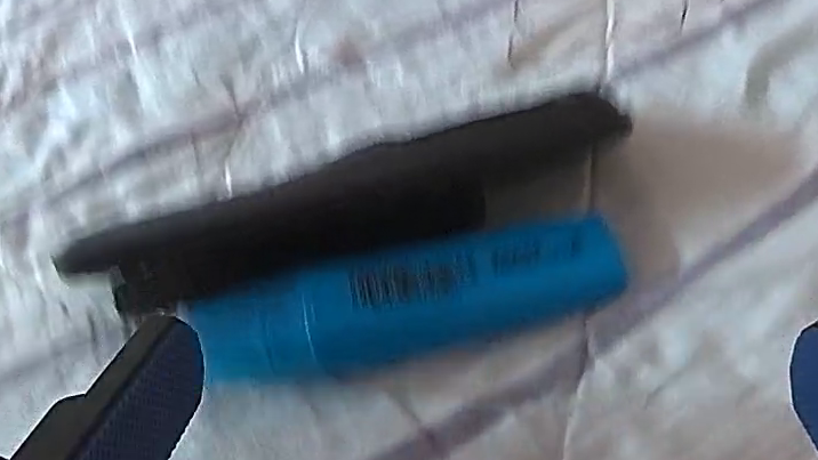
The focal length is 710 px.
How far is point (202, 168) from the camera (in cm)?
20.3
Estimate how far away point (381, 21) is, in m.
0.248
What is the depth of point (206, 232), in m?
0.151
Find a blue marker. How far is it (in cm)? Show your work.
Location: (415, 298)
Edge pixels: (396, 253), (420, 356)
Span in the image = sqrt((420 - 396)^2 + (356 - 253)^2) = 106 px
True span: about 2.4 cm
Depth = focal length * true span / span in the image = 710 * 2.4 / 106 = 16.1 cm
